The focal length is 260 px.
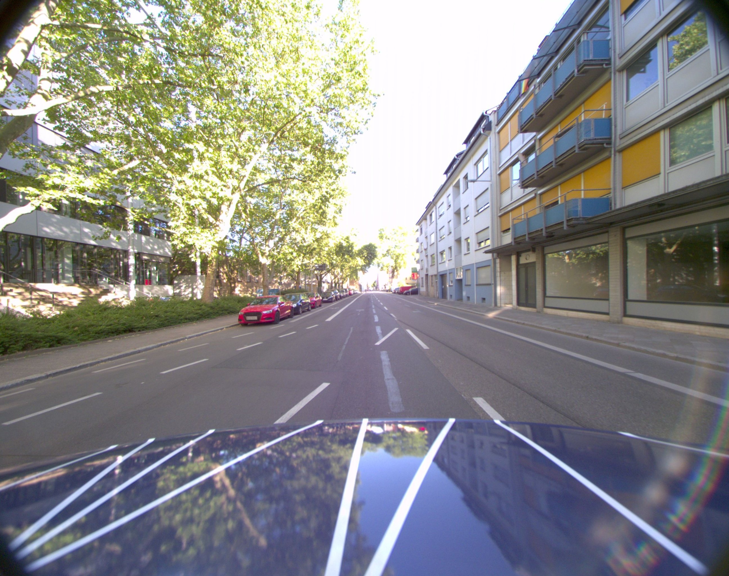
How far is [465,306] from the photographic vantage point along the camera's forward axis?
19674mm

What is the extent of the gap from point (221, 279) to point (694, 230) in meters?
47.4

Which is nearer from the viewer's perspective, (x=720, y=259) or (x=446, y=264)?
(x=720, y=259)

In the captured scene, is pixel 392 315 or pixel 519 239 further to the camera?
pixel 392 315

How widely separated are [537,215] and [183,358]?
16.3 meters

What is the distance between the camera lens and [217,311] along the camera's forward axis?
14515 mm

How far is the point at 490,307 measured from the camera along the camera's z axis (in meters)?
18.3

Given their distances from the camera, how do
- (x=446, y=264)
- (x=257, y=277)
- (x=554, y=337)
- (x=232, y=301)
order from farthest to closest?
(x=257, y=277) → (x=446, y=264) → (x=232, y=301) → (x=554, y=337)

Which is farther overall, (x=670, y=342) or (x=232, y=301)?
(x=232, y=301)

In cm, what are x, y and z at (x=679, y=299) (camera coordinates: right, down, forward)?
(1558, 44, 1273)

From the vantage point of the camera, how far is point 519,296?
14923 mm

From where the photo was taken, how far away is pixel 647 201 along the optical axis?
8.05 meters

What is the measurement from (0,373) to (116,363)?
72.4 inches

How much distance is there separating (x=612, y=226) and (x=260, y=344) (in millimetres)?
12754

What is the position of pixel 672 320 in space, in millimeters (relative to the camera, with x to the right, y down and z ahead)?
(8912, 866, 7435)

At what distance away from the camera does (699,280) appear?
41.5ft

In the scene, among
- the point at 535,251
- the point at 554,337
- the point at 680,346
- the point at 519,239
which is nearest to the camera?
the point at 680,346

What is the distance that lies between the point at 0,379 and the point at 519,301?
1922 centimetres

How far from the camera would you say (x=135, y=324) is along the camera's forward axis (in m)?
9.96

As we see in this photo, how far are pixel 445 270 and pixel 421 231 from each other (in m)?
15.4

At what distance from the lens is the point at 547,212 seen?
10.3 m

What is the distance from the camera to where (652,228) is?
7897 millimetres

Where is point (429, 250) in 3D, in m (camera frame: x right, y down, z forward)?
(9.21, -5.76, 36.90)
